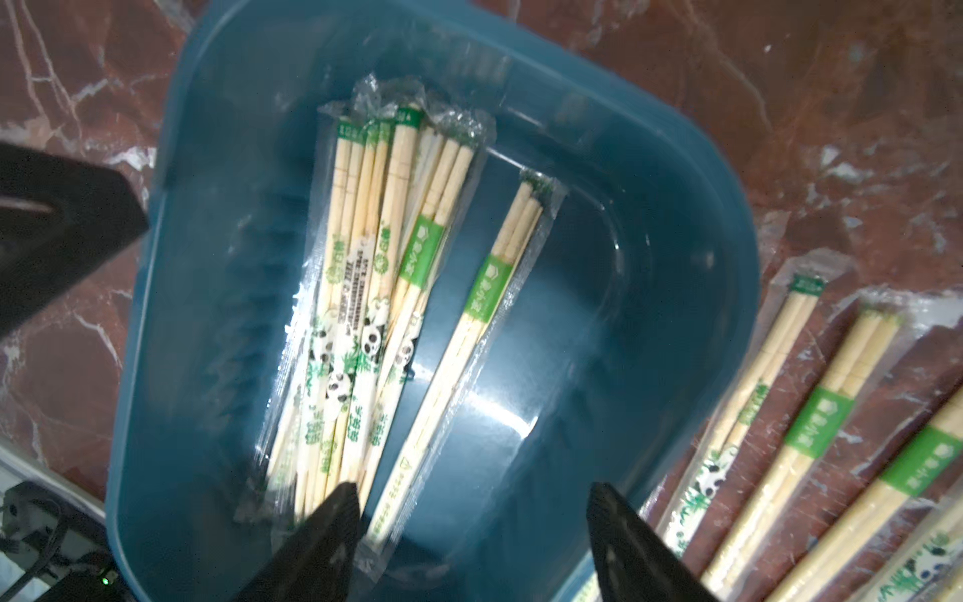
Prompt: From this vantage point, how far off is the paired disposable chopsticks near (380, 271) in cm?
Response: 14.3

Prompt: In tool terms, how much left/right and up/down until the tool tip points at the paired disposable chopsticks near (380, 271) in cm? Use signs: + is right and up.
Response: -3.9, 3.5

